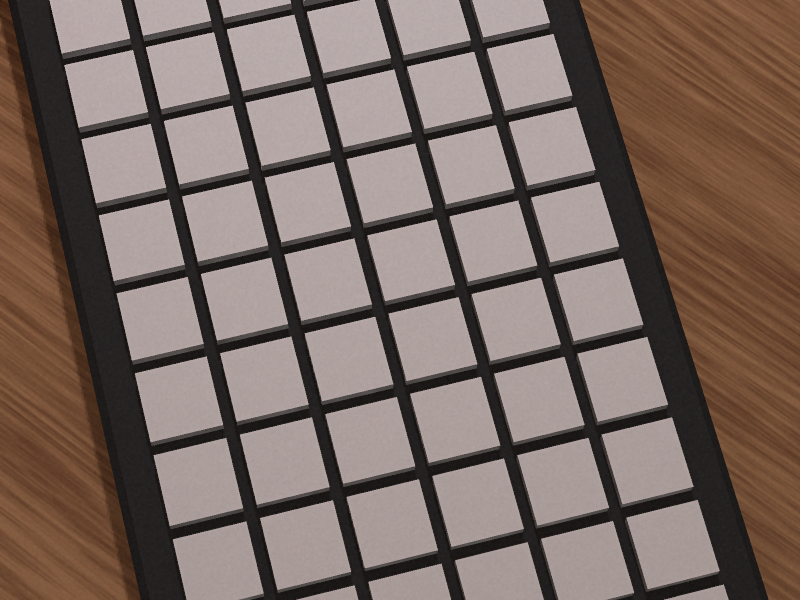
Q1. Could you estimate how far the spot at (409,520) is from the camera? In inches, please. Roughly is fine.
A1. 18

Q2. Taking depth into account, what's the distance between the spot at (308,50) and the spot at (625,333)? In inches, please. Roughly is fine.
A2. 4

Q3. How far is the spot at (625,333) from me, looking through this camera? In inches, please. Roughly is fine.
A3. 19

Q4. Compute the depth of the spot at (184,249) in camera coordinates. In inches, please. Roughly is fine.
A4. 19

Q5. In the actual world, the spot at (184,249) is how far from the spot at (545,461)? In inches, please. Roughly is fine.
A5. 4

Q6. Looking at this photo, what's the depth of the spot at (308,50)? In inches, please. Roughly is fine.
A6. 20

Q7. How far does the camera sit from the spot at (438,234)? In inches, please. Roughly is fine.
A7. 19

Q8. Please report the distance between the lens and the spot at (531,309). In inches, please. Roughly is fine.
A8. 19

